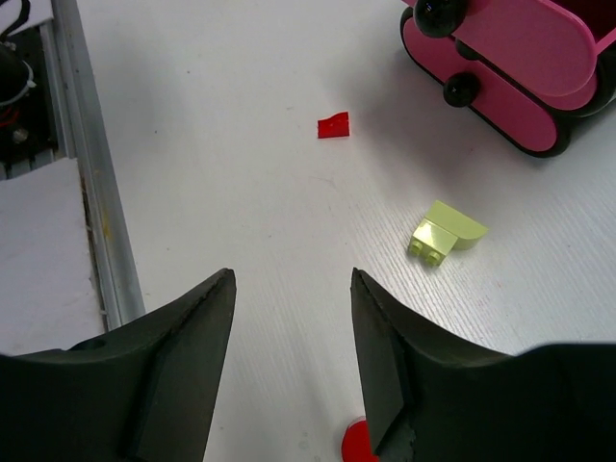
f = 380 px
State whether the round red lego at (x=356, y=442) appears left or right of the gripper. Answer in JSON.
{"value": "right"}
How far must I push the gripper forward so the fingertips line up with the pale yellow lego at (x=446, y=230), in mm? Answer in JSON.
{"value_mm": 113}
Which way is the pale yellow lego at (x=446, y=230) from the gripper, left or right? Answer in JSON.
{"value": "right"}
